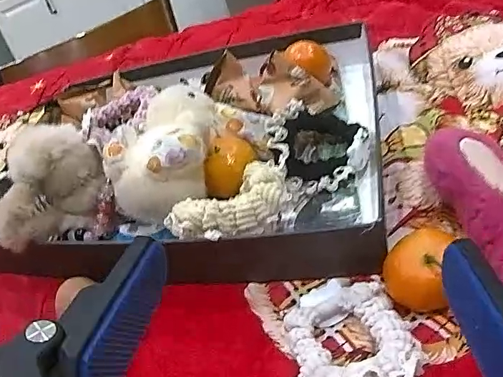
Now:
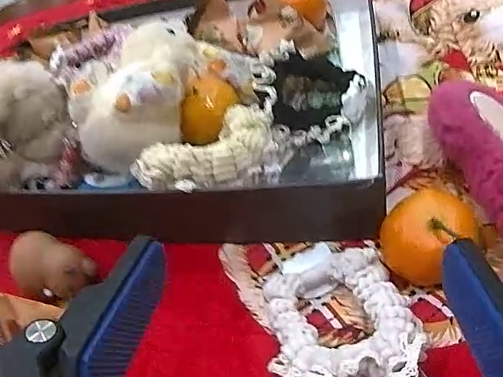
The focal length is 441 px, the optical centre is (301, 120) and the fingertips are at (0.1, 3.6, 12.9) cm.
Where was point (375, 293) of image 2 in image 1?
[379, 320]
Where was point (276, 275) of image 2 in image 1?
[294, 309]
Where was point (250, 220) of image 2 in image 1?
[270, 262]
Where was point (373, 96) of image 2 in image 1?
[375, 147]
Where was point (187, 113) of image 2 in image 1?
[210, 170]
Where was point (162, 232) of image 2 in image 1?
[193, 276]
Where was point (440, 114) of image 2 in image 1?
[434, 161]
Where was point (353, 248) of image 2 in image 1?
[361, 282]
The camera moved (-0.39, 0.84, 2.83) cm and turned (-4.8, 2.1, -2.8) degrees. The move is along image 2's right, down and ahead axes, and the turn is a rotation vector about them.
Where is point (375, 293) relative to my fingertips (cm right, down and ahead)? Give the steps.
Match in image 1: (379, 320)
Lens distortion: too large to triangulate
Depth by eye ≈ 15.0 cm
Right of the camera ≈ 2.7 cm
Down from the camera ≈ 6.3 cm
Offset = (right, down, depth) - fingertips = (2.7, 6.3, 15.0) - (0.1, 3.6, 12.9) = (2.6, 2.7, 2.1) cm
Is that point where the fingertips would close? no
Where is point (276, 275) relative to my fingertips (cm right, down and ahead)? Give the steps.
Match in image 1: (294, 309)
Lens distortion: too large to triangulate
Depth by eye ≈ 16.9 cm
Right of the camera ≈ -1.0 cm
Down from the camera ≈ 6.2 cm
Offset = (right, down, depth) - fingertips = (-1.0, 6.2, 16.9) - (0.1, 3.6, 12.9) = (-1.1, 2.6, 4.0) cm
Is that point where the fingertips would close? no
